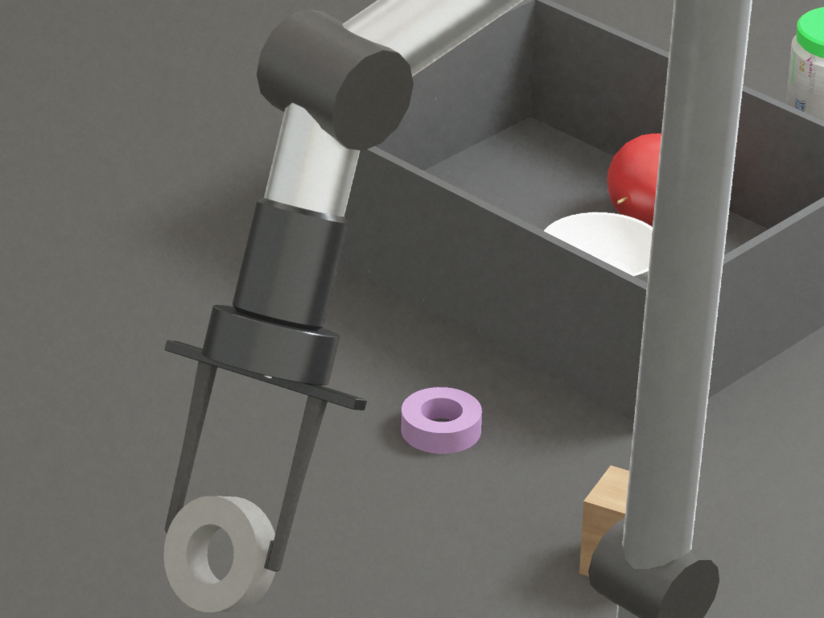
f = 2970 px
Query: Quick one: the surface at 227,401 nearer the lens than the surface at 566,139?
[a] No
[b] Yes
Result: [b] Yes
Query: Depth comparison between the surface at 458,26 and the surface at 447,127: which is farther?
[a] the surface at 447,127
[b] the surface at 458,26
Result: [a] the surface at 447,127
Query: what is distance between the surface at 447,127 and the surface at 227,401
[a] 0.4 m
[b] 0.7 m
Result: [a] 0.4 m
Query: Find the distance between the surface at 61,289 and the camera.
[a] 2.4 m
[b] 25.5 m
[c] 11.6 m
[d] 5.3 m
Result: [a] 2.4 m
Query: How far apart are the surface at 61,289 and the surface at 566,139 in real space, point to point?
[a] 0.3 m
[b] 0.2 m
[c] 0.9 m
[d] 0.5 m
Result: [d] 0.5 m
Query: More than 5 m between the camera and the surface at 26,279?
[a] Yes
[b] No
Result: [b] No
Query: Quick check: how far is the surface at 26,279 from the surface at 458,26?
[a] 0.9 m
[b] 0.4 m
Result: [a] 0.9 m
